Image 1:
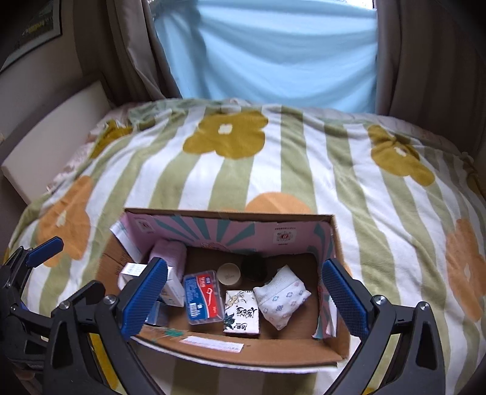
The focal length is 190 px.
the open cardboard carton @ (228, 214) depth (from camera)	23.4 cm
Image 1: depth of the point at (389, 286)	21.5 cm
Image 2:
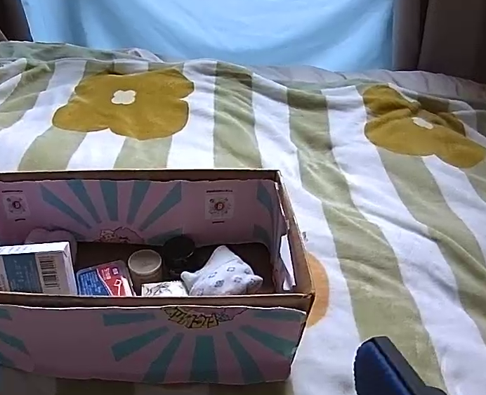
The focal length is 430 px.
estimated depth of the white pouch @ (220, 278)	39.2 cm
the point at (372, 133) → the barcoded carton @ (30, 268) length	60.4 cm
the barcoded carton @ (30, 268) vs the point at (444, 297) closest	the barcoded carton @ (30, 268)
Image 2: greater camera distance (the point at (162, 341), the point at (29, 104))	the point at (29, 104)
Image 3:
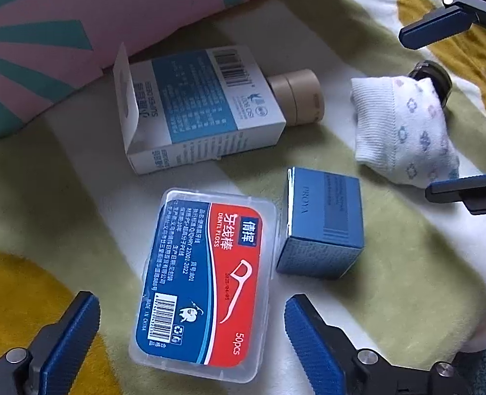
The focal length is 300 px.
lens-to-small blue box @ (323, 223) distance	10.8 cm
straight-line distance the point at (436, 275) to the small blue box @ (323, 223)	8.5 cm
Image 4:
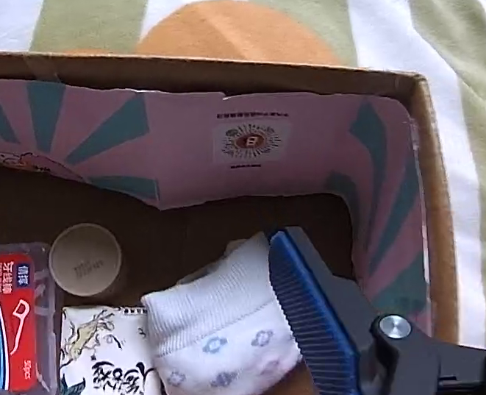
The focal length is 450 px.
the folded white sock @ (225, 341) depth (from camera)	17.0 cm
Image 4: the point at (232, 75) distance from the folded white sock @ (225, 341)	9.9 cm
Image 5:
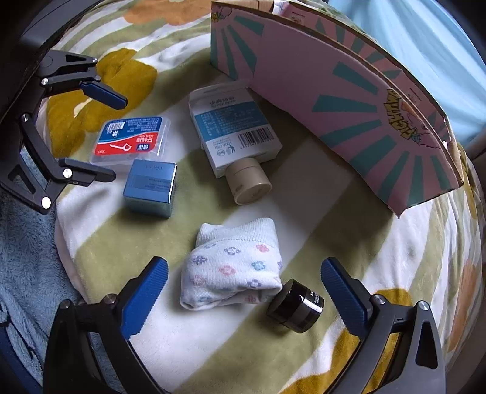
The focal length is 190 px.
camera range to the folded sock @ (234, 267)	10.7 cm
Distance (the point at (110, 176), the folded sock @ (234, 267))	12.3 cm
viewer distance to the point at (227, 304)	13.0 cm
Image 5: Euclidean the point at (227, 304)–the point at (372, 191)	18.8 cm
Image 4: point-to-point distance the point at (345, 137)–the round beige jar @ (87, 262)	12.6 cm
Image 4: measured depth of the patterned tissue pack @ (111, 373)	18.2 cm
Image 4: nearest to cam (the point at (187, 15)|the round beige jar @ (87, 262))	the round beige jar @ (87, 262)
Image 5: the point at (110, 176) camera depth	12.4 cm
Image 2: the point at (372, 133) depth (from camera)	74.4 cm
